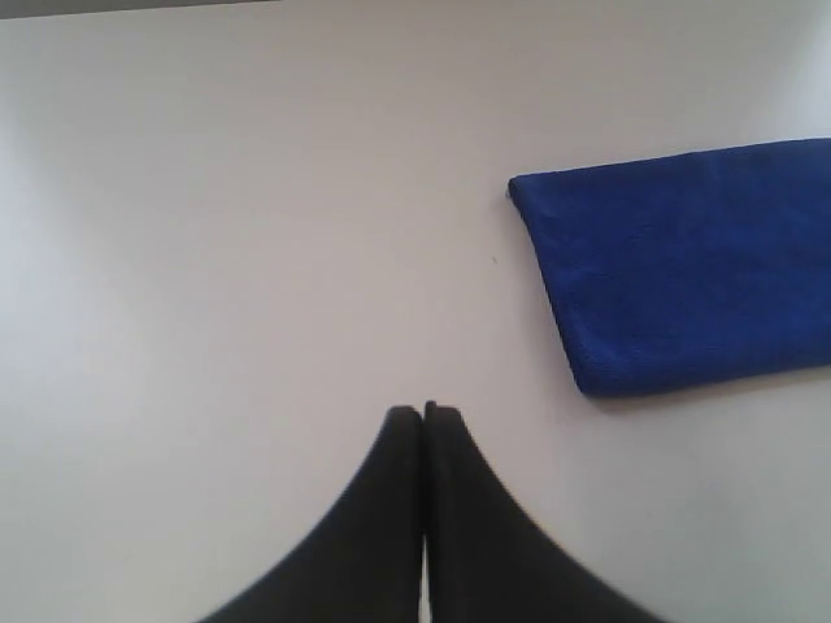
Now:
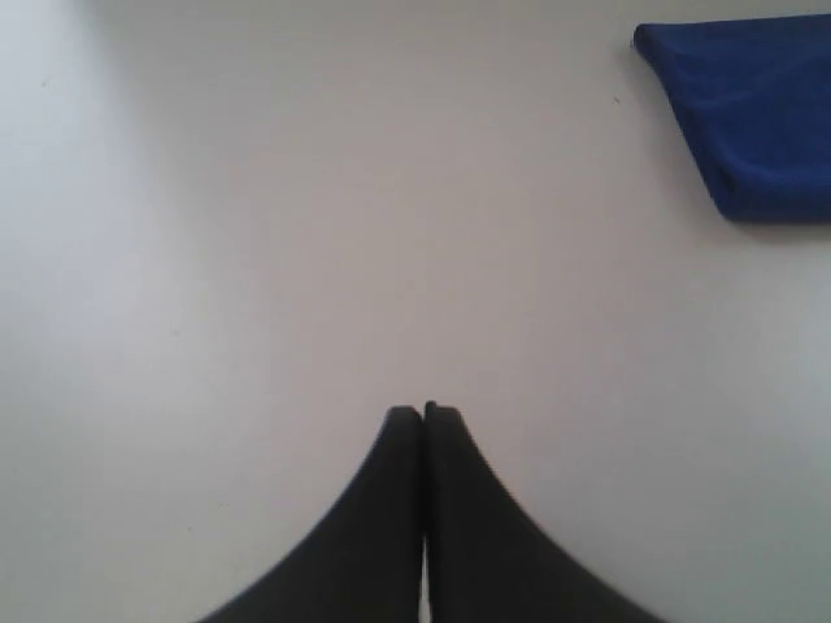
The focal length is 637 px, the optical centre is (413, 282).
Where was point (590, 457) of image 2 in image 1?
out of view
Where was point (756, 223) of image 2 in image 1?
[605, 396]
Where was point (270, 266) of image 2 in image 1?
[205, 479]
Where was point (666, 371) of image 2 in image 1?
hidden
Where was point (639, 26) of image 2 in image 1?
[512, 179]
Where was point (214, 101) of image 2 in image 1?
[132, 276]
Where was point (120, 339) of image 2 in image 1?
[80, 576]
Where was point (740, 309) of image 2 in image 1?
[591, 489]
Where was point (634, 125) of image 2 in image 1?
[510, 288]
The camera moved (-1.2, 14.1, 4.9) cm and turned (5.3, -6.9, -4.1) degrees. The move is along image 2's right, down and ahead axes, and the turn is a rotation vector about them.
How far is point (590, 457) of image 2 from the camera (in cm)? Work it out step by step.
Match in image 1: out of view, so can't triangulate
Depth ≈ 23.2 cm
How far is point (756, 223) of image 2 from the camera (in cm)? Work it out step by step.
Match in image 1: (605, 396)
Lens distortion: small
Corrected for the turn = (605, 396) rotated by (-5.3, 6.9, 4.1) degrees = (686, 482)
Shift in y = 482 − 223 = 259 px
Pixels from centre = 482 − 282 = 200 px
Depth = (focal length × move down − pixels from centre × move ahead) / shift = (637 × 14.1 − 200 × 4.9) / 259 = (8981.7 − 980) / 259 = 8001.7 / 259 = 30.9 cm
